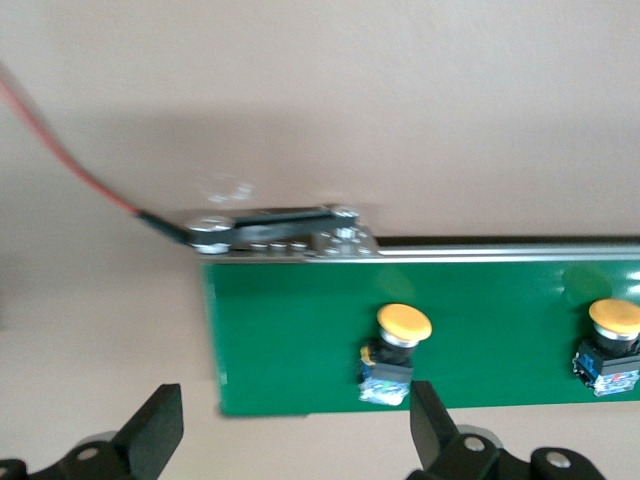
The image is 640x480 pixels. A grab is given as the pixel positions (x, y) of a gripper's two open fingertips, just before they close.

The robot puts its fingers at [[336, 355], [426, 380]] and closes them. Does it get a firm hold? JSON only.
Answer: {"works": true}

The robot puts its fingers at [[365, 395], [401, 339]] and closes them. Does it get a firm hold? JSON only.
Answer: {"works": false, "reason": "too_narrow"}

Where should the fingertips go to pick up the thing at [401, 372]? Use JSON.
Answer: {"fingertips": [[351, 351], [417, 365]]}

